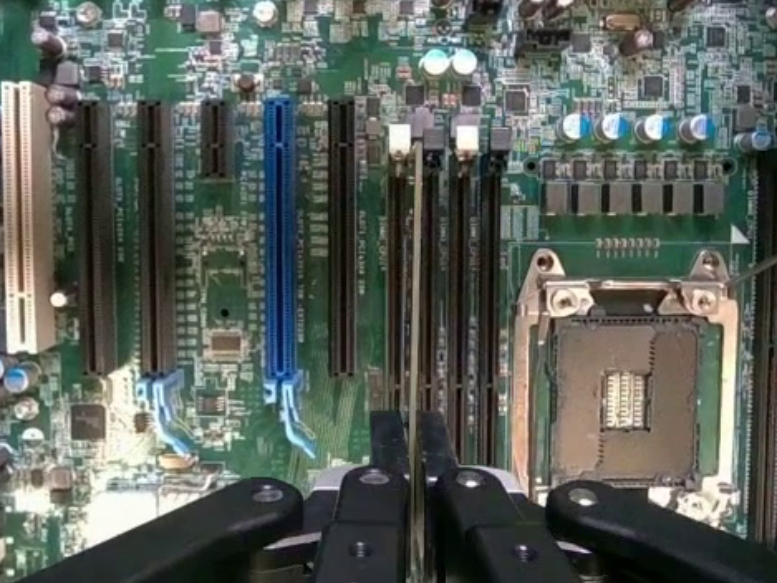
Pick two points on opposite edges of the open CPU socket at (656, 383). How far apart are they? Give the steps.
Actual span: about 7.5 cm
Edge pixels: (514, 381), (734, 385)
Span in pixels = sqrt((734 - 514)^2 + (385 - 381)^2) = 220 px
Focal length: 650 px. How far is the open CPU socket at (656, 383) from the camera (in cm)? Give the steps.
Depth = focal length * actual span / span in pixels = 650 * 7.5 / 220 = 22.2 cm
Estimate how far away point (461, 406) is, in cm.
21.7
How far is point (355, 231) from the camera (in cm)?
21.6
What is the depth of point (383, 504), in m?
0.102
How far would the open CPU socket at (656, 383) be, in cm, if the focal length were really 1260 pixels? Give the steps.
Depth = focal length * actual span / span in pixels = 1260 * 7.5 / 220 = 43.0 cm
